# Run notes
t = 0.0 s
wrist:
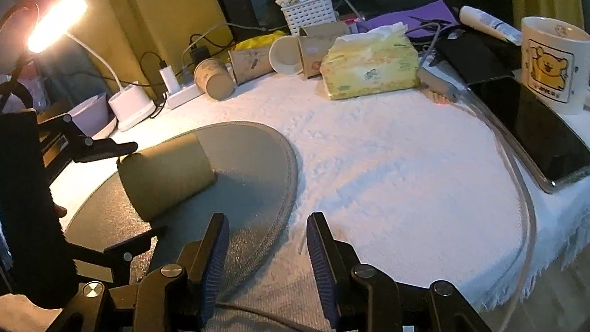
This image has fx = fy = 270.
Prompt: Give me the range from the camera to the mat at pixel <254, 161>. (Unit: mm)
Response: Around 274 mm

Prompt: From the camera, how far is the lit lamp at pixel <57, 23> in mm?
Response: Around 357 mm

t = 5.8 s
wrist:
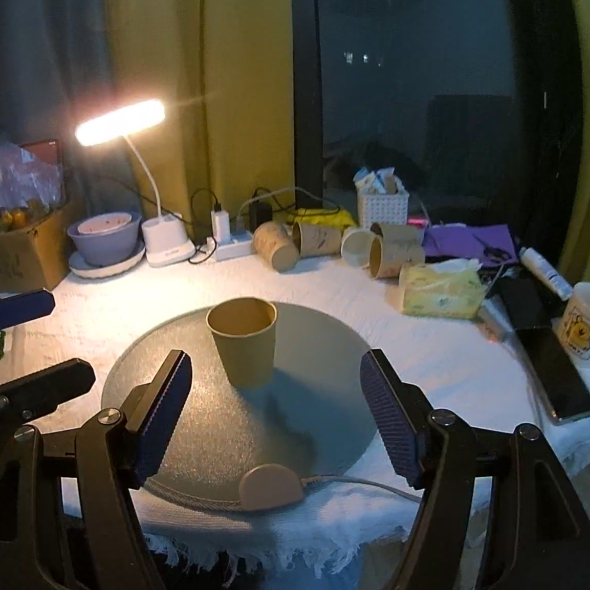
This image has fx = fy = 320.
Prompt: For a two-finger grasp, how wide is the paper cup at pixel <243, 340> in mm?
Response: Around 58 mm

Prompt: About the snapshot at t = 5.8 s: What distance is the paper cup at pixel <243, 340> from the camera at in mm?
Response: Around 279 mm

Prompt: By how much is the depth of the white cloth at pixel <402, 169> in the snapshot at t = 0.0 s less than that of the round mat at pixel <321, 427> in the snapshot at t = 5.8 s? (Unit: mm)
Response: 74 mm

